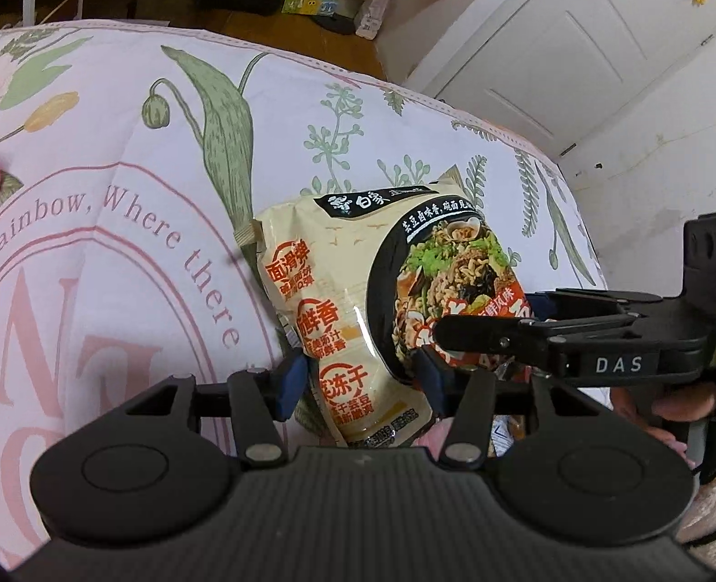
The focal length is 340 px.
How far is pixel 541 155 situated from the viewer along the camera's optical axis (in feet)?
1.566

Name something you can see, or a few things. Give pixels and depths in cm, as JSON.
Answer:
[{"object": "bedspread", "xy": [129, 185], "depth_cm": 16.5}, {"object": "noodle packet", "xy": [357, 303], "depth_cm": 14.9}]

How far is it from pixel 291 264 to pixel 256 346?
0.051 metres

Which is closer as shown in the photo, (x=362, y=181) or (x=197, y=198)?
(x=197, y=198)

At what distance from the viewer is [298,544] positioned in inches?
1.56

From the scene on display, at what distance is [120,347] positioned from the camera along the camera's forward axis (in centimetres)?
13.7

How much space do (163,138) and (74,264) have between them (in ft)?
0.343

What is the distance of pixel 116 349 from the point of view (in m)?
0.136

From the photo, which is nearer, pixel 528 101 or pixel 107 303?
pixel 107 303

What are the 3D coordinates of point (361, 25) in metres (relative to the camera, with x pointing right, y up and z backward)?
(0.013, 1.213, -1.213)

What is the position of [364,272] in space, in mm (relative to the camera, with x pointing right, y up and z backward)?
(3, 9, -155)

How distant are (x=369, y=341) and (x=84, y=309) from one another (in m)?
0.146

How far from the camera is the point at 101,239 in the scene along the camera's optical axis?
0.147m

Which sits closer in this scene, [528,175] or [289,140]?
[289,140]

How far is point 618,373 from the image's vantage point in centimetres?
9.8

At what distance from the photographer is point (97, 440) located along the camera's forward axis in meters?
0.052

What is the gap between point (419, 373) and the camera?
0.440 ft

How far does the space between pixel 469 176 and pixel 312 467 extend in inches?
12.64
